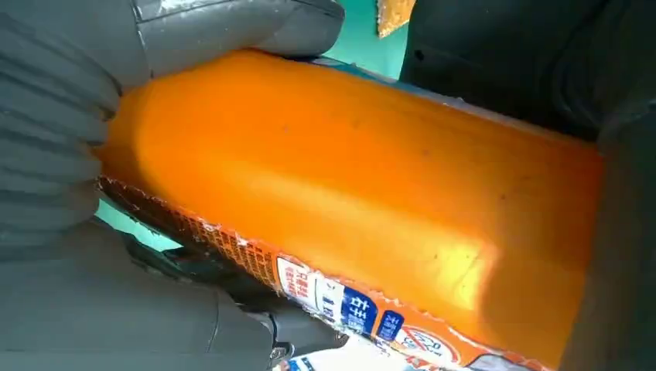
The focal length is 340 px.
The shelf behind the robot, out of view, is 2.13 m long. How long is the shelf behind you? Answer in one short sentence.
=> The shelf behind me is 2.13 m long.
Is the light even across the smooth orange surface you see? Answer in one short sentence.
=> No, there is a bright glare on part of it and darker shading elsewhere.
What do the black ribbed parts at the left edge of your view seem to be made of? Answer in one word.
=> Rubber
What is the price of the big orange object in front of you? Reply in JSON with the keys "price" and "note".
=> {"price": null, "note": "The price can't be told from this photo."}
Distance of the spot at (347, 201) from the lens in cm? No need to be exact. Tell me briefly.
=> About 8 centimetres.
